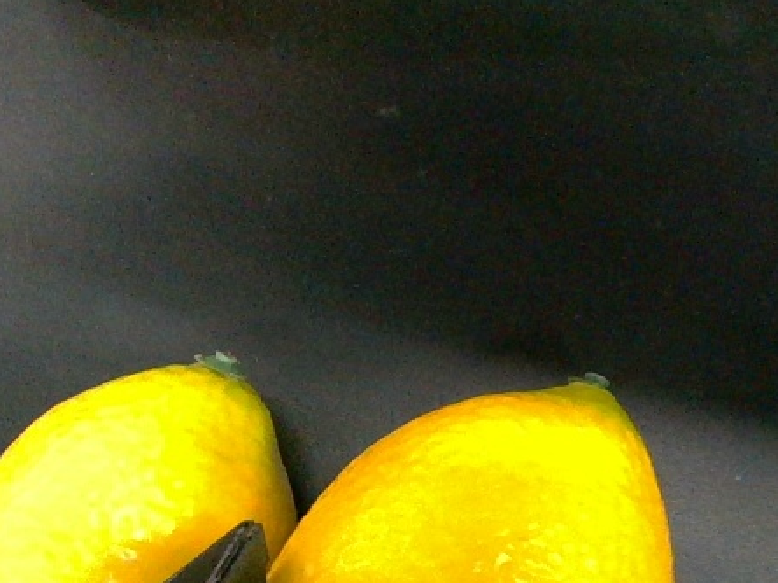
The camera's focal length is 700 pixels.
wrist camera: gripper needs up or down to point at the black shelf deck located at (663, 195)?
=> up
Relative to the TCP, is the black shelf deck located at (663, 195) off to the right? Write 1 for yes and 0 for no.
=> 1
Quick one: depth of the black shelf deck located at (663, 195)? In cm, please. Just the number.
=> 14.9
